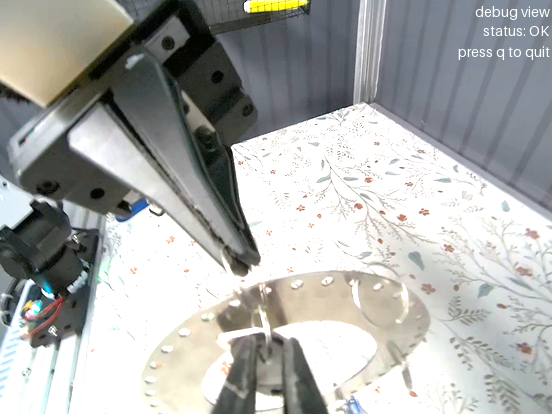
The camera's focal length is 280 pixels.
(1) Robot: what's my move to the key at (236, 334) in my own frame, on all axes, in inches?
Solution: 0.4 inches left, then 0.0 inches up, then 0.2 inches forward
